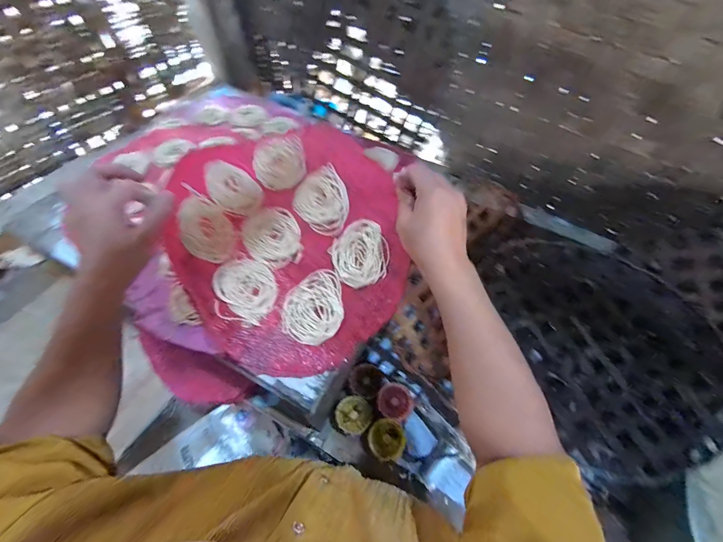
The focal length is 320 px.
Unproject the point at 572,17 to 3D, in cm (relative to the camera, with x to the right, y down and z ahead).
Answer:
(34.4, -41.2, 52.5)

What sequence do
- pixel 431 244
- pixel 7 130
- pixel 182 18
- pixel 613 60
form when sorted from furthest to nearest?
pixel 182 18, pixel 7 130, pixel 613 60, pixel 431 244

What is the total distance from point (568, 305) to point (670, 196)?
0.350m

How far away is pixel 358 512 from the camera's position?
30.3cm

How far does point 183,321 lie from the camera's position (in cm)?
45.7

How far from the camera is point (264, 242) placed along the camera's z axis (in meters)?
0.430

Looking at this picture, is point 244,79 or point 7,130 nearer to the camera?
point 7,130

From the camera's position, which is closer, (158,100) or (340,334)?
(340,334)

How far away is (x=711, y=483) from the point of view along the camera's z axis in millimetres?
591

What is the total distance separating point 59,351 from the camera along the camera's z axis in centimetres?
29.0

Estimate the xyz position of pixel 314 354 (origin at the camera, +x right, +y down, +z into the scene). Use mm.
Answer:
(-57, 103, 395)

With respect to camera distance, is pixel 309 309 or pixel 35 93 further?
pixel 35 93

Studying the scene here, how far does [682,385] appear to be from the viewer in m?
0.466

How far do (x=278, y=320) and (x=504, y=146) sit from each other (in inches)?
26.57

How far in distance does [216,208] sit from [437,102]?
59.5cm

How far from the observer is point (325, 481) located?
13.08 inches

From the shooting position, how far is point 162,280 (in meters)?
0.485

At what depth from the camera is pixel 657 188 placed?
649mm

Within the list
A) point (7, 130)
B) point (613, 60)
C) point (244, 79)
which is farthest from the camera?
point (244, 79)

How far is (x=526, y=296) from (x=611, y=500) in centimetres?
39.7

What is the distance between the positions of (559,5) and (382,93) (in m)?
0.360

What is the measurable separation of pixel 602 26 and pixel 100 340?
809 mm

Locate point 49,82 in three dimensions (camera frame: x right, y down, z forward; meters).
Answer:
(-0.662, -0.398, 0.684)
